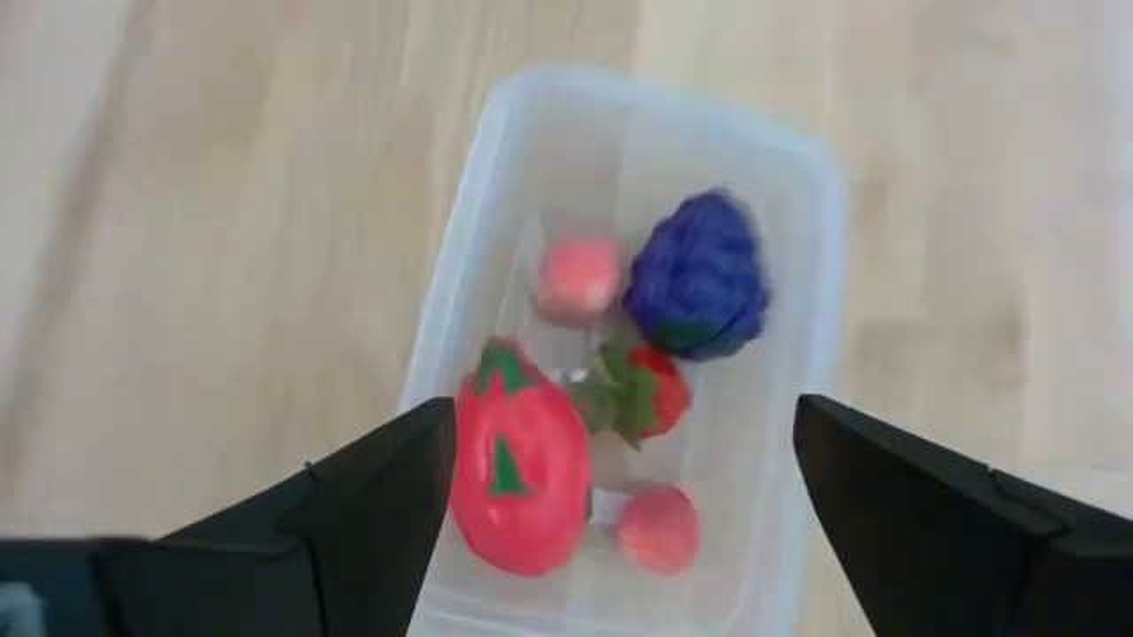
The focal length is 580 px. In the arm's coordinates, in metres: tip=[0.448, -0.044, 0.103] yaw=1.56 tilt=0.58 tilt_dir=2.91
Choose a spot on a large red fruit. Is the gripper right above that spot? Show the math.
Large red fruit: pixel (521, 471)
Going straight down, the gripper lands at: (575, 428)
Gap right in the picture ~ -0.016 m
Gap up in the picture ~ -0.012 m
Picture right, in the arm's axes = (cos(yaw), sin(yaw)) = (cos(1.56), sin(1.56)) = (0.011, 1.000)
Picture up, in the arm's axes = (-sin(yaw), cos(yaw)) = (-1.000, 0.011)
Move = gap right * picture right + gap up * picture up = -0.016 * (0.011, 1.000) + (-0.012) * (-1.000, 0.011) = (0.012, -0.016) m
Target = tip + move = (0.448, -0.044) + (0.012, -0.016) = (0.460, -0.060) m
Distance to move = sqrt(0.012**2 + (-0.016)**2) = 0.02000 m
Lined up (within 0.02 m)? 0.02000 >= 0.02, so no
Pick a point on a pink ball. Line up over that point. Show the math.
Pink ball: pixel (579, 271)
Going straight down, the gripper lands at: (575, 428)
Gap right in the picture ~ 0.003 m
Gap up in the picture ~ 0.053 m
Picture right, in the arm's axes = (cos(yaw), sin(yaw)) = (cos(1.56), sin(1.56)) = (0.011, 1.000)
Picture up, in the arm's axes = (-sin(yaw), cos(yaw)) = (-1.000, 0.011)
Move = gap right * picture right + gap up * picture up = 0.003 * (0.011, 1.000) + 0.053 * (-1.000, 0.011) = (-0.053, 0.004) m
Target = tip + move = (0.448, -0.044) + (-0.053, 0.004) = (0.395, -0.040) m
Distance to move = sqrt((-0.053)**2 + 0.004**2) = 0.053 m
Lined up before moving (within 0.02 m)? 0.053 >= 0.02, so no
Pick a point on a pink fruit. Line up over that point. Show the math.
Pink fruit: pixel (659, 521)
Going straight down, the gripper lands at: (575, 428)
Gap right in the picture ~ 0.032 m
Gap up in the picture ~ -0.030 m
Picture right, in the arm's axes = (cos(yaw), sin(yaw)) = (cos(1.56), sin(1.56)) = (0.011, 1.000)
Picture up, in the arm's axes = (-sin(yaw), cos(yaw)) = (-1.000, 0.011)
Move = gap right * picture right + gap up * picture up = 0.032 * (0.011, 1.000) + (-0.030) * (-1.000, 0.011) = (0.030, 0.032) m
Target = tip + move = (0.448, -0.044) + (0.030, 0.032) = (0.478, -0.012) m
Distance to move = sqrt(0.030**2 + 0.032**2) = 0.044 m
Lined up before moving (within 0.02 m)? 0.044 >= 0.02, so no
